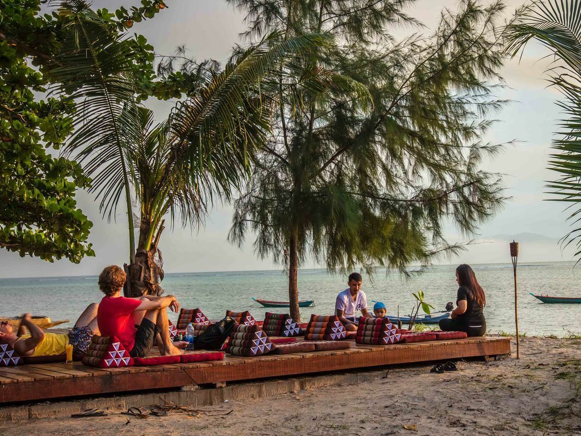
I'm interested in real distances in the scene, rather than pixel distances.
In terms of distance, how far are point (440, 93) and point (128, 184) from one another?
21.9 ft

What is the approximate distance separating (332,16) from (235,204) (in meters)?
4.40

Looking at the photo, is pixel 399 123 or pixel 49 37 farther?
pixel 399 123

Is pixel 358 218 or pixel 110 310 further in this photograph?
pixel 358 218

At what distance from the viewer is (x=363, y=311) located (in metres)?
11.1

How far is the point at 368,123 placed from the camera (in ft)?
41.1

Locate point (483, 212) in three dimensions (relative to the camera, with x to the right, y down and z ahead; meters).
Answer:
(4.01, -0.11, 12.85)

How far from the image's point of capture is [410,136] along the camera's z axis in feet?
41.8

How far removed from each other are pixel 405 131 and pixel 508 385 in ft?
21.2

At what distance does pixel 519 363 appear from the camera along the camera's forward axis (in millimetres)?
9015

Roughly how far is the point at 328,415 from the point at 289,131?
7204 mm

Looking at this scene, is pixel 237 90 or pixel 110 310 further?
pixel 237 90

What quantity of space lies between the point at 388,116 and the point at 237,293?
193 ft

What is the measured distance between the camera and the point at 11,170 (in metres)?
9.63

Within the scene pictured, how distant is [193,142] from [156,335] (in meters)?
2.93

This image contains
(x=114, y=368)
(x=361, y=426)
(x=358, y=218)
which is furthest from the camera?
(x=358, y=218)

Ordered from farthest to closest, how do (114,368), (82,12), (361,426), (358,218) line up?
(358,218) > (82,12) > (114,368) > (361,426)

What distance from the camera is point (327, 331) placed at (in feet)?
31.2

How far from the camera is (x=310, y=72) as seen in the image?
447 inches

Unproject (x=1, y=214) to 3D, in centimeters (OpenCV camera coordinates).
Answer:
(-435, -7, 1021)

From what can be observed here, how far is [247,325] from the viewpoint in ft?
27.4

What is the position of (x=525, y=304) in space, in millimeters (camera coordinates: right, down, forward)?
(16481, 6083, 43354)

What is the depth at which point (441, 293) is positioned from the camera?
182 feet
